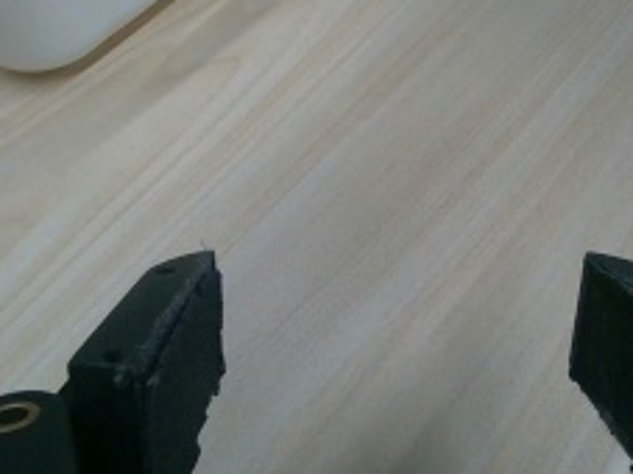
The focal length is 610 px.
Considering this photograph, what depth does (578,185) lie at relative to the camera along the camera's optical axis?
0.550ft

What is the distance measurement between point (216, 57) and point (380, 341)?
4.34 inches

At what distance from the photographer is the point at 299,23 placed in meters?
0.206

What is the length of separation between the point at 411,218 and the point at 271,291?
0.043 meters

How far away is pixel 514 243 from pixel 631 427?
0.082 metres

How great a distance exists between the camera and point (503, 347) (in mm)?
143

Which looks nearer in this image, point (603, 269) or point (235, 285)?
point (603, 269)

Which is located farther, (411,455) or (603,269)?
(411,455)

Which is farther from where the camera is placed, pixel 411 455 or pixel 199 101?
pixel 199 101

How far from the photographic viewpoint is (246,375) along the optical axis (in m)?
0.142

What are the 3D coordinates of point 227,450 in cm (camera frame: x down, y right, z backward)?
(4.7, -2.0, -13.3)

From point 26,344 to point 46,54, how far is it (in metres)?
0.087

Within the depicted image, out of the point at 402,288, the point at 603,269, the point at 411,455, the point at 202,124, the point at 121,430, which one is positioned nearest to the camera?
the point at 121,430

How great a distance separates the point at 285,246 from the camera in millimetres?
160

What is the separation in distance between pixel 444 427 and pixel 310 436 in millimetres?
30

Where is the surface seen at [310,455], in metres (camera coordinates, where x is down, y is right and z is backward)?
(0.048, -0.001, -0.132)

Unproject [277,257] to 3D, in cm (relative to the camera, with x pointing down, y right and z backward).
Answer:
(0.6, -1.0, -15.8)

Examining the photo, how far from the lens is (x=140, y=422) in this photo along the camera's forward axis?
0.069m

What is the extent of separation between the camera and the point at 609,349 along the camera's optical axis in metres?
0.087

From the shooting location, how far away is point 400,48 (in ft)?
0.652

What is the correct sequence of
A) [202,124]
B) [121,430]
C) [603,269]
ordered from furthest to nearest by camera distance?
[202,124] > [603,269] > [121,430]

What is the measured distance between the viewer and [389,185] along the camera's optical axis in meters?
0.170

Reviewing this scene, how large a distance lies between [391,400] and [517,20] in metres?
0.139
